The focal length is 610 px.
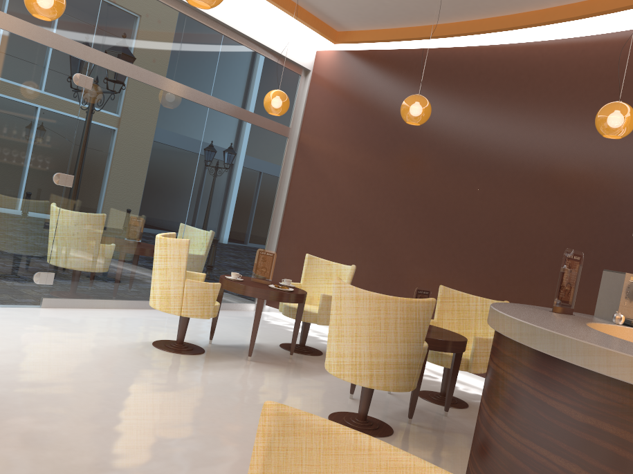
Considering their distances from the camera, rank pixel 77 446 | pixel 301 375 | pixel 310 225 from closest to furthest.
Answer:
pixel 77 446 < pixel 301 375 < pixel 310 225

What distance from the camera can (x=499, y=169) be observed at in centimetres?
679

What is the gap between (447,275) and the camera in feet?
23.2

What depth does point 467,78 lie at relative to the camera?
721 centimetres

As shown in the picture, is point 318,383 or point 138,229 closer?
point 318,383

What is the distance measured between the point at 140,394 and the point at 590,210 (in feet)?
14.6

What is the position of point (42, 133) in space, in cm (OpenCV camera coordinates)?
(-261, -99, 587)

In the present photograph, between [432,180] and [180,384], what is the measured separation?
4.11 metres

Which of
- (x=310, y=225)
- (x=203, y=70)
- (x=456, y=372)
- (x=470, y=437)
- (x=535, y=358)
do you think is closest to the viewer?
(x=535, y=358)

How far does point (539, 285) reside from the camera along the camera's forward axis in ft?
20.5

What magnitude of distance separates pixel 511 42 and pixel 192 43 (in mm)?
3686

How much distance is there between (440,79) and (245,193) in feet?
9.49

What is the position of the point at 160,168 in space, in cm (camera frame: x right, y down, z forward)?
(-178, -78, 703)

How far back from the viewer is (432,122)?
7.46 meters

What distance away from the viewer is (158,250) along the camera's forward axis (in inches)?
212

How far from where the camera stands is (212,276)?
7.96m

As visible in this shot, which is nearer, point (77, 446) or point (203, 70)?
point (77, 446)

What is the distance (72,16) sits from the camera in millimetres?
5897

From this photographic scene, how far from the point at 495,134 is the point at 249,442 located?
4675 mm

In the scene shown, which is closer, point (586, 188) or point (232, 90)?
point (586, 188)

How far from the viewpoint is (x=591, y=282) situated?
5.81 meters

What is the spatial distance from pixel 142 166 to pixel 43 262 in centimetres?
148

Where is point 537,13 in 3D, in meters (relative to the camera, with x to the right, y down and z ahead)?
(2.29, -2.32, 6.33)
